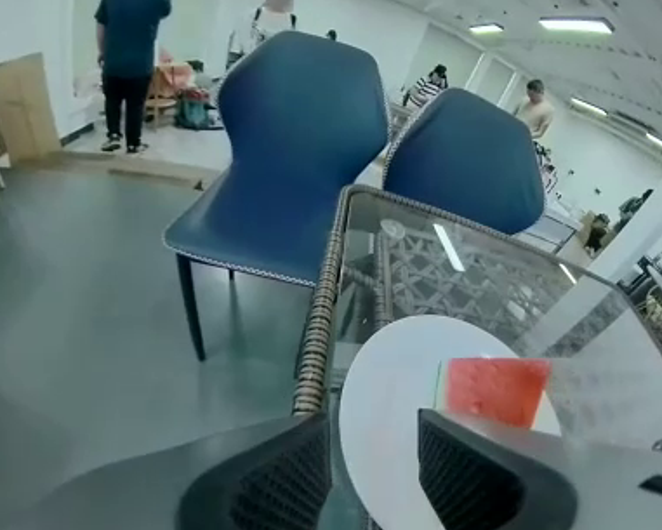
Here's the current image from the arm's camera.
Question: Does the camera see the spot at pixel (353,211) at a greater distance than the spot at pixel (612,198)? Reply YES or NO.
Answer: NO

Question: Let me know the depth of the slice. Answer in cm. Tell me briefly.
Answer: 11.1 centimetres, roughly.

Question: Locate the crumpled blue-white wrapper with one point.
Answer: I don't see any crumpled blue-white wrapper in this image.

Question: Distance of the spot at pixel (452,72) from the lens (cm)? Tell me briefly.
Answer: 454.7 centimetres or so.

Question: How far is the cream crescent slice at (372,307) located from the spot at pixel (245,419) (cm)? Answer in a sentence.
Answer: I can't find the cream crescent slice in this picture.

